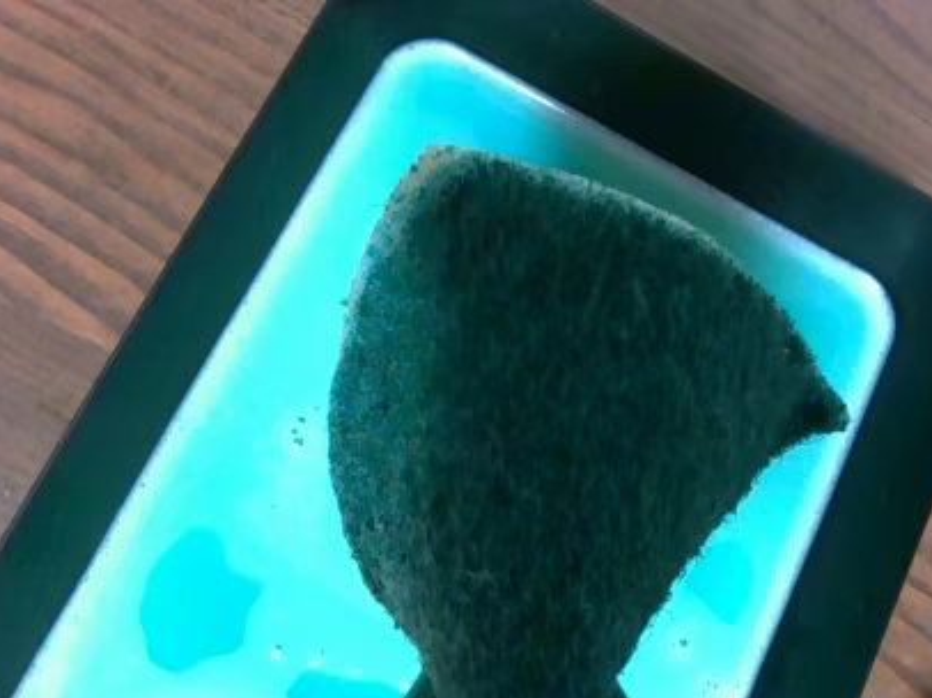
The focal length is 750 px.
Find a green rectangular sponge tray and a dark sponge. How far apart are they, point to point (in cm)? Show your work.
Green rectangular sponge tray: at (180, 657), depth ~ 18.8 cm
Dark sponge: at (579, 386), depth ~ 7.1 cm
Gap in the image plane ~ 11.1 cm
Depth gap = 18.8 - 7.1 = 11.7 cm
Distance = sqrt(gap in the image plane**2 + depth gap**2) = sqrt(11.1**2 + 11.7**2) = 16.1 cm
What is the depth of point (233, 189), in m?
0.178
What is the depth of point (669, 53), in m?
0.186
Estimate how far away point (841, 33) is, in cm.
24.0
